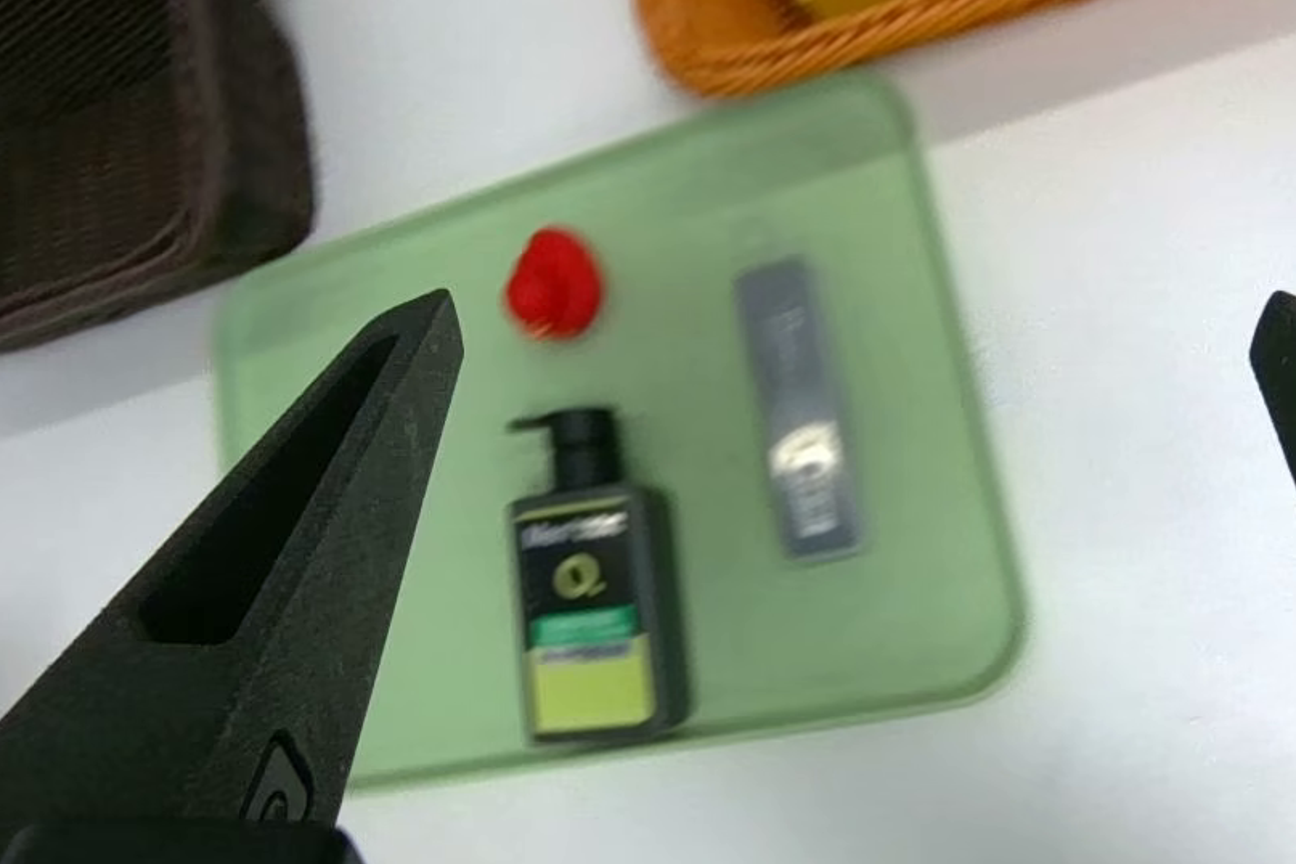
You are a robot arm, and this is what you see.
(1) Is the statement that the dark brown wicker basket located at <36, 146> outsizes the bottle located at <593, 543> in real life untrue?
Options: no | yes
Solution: no
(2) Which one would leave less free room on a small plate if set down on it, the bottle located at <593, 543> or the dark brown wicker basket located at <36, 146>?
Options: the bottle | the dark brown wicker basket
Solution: the dark brown wicker basket
